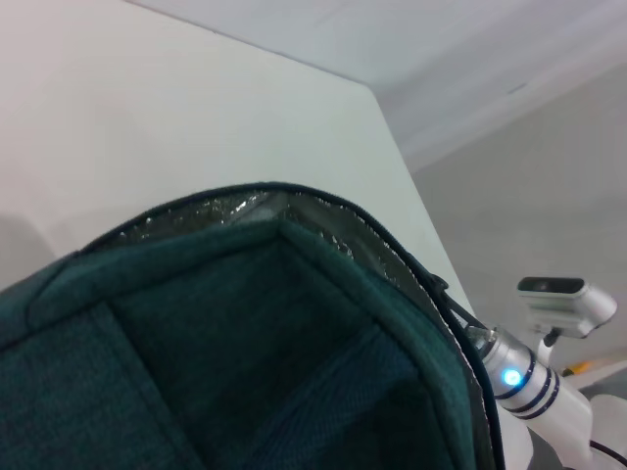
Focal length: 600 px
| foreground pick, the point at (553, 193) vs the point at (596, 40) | The point at (596, 40) |
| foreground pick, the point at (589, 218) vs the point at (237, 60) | The point at (237, 60) |
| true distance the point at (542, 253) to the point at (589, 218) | 0.14m |
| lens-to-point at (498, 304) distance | 1.66m |
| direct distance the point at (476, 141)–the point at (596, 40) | 0.49m |
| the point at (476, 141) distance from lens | 1.57m |
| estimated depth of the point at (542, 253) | 1.58m |
